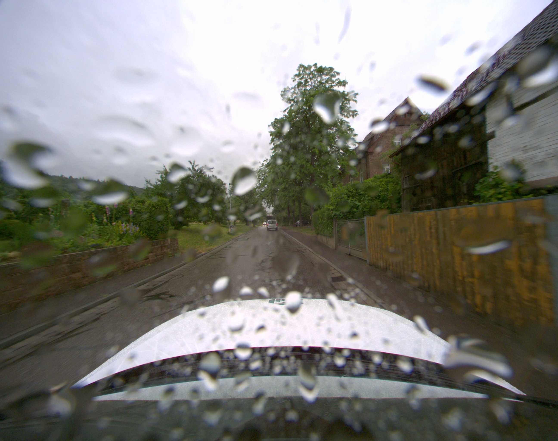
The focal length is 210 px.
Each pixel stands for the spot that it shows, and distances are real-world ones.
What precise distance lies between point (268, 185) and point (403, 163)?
3546 centimetres

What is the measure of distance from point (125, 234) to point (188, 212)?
1037 cm

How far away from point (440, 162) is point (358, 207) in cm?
362

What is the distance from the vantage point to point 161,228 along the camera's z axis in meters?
10.0

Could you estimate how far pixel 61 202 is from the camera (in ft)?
33.5

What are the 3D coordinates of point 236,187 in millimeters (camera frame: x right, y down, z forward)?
(-14944, -10090, 67893)

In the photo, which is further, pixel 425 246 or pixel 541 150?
pixel 541 150

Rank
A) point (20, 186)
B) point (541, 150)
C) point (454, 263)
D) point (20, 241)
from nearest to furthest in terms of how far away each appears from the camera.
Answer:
point (454, 263) → point (541, 150) → point (20, 241) → point (20, 186)

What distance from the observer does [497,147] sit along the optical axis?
5.44 meters

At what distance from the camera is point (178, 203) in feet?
58.8

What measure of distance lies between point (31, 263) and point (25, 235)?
78.8 inches

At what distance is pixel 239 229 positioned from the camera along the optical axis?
122ft

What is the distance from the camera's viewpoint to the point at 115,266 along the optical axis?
6.65m

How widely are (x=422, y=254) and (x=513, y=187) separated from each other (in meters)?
3.15

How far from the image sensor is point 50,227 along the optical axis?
6040 mm

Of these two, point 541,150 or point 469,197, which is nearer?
point 541,150

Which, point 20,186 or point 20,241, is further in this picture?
point 20,186

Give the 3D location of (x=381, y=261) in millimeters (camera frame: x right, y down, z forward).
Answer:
(2756, 1168, 5818)

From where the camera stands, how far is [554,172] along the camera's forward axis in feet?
14.2

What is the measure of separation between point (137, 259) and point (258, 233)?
20.5 metres

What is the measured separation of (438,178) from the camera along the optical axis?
7551 mm

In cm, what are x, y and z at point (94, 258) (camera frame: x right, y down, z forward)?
(-536, 112, 595)

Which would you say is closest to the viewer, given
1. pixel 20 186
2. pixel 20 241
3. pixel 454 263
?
pixel 454 263
